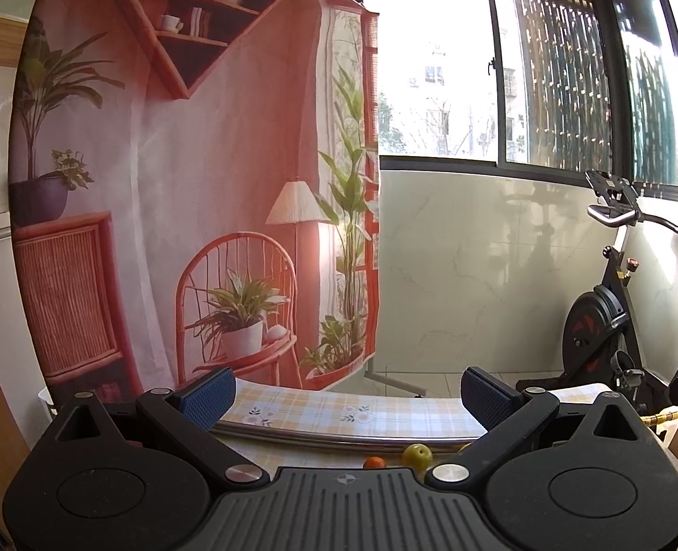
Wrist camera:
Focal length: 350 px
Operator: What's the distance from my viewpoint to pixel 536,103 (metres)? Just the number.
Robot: 1.52
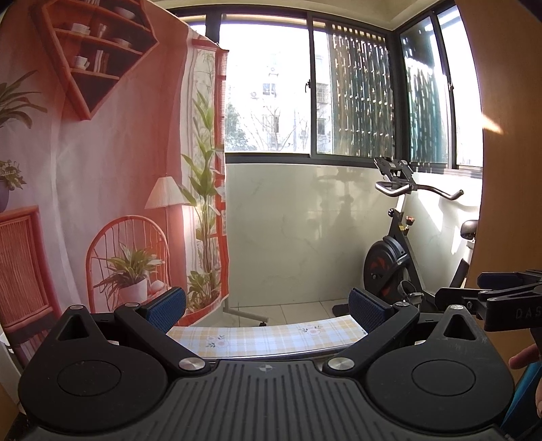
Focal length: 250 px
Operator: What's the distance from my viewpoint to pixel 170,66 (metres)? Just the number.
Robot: 0.86
